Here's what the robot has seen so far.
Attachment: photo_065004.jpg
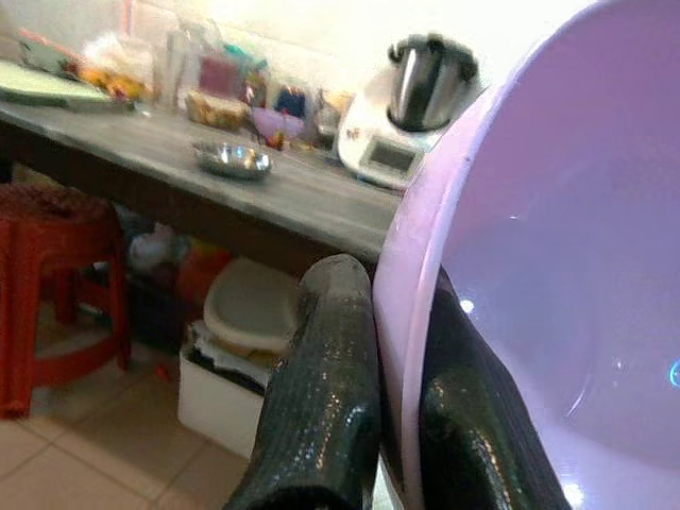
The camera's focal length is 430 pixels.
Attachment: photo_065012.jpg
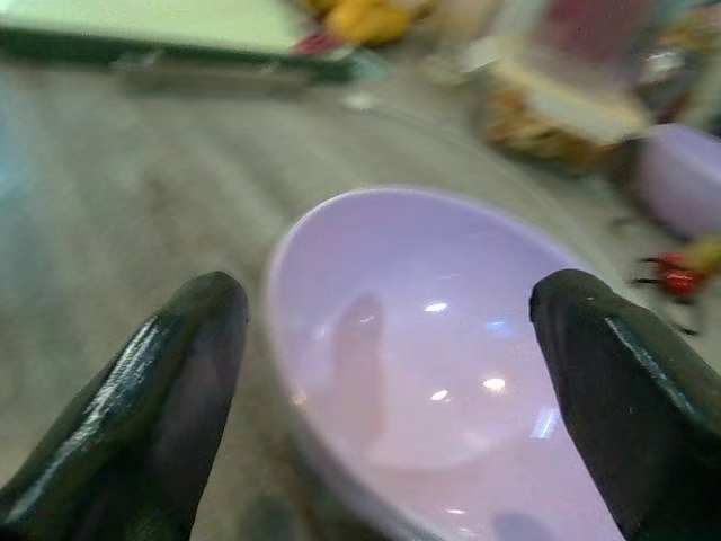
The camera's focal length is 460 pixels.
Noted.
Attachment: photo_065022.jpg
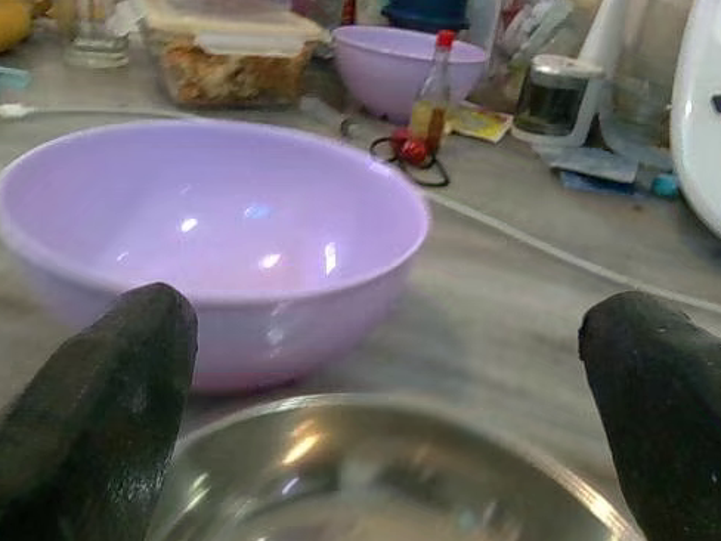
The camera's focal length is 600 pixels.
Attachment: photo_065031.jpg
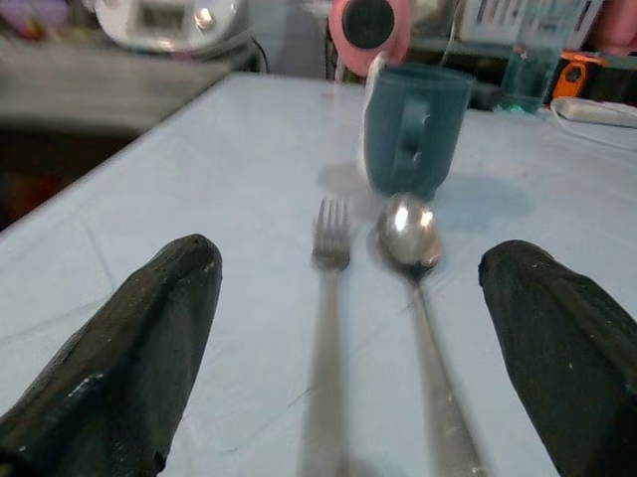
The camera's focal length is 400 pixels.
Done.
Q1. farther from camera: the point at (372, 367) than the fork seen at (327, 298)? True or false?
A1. False.

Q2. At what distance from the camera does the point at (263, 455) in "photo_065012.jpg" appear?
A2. 6.1 inches.

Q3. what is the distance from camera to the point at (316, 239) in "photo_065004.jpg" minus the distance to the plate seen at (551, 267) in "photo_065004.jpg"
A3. 17.0 inches.

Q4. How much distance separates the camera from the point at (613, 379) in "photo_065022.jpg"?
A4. 3.6 inches.

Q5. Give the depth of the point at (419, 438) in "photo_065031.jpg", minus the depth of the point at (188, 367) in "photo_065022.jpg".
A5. 2.1 inches.

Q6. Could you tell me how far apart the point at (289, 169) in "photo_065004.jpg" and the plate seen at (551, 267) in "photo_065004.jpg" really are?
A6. 30.6 inches.

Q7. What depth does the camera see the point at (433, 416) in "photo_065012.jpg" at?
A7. 7.0 inches.

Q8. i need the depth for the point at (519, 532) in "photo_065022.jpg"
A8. 6.2 inches.

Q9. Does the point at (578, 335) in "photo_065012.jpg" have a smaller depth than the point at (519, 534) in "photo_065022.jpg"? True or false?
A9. True.

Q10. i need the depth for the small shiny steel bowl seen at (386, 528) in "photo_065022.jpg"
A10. 6.5 inches.

